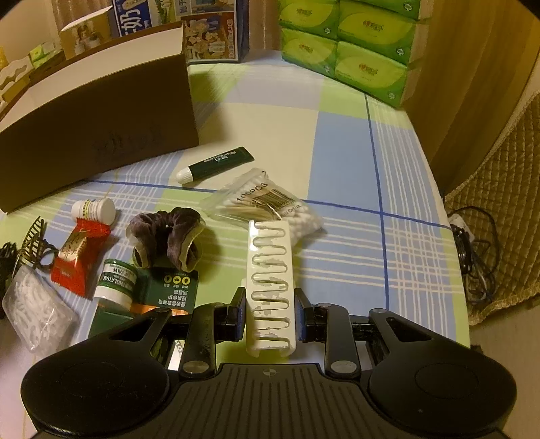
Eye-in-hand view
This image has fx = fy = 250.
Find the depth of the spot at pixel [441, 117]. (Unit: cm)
53.2

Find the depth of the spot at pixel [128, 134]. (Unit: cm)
22.8

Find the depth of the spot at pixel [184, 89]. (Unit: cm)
20.9

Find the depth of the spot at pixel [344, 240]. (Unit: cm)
21.3

